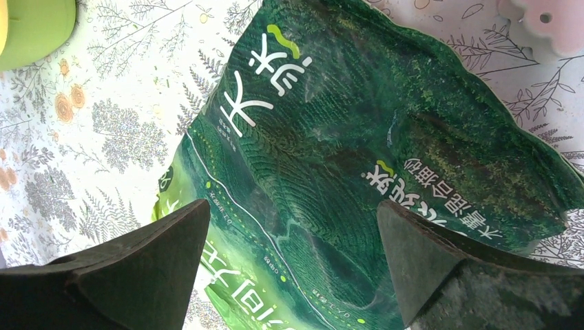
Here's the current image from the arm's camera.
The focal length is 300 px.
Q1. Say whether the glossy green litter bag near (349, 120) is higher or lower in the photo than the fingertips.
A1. Higher.

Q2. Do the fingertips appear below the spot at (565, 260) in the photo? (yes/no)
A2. No.

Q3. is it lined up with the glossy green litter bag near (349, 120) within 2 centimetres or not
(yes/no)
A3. No.

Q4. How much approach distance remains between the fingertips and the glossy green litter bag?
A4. 5.5 centimetres.

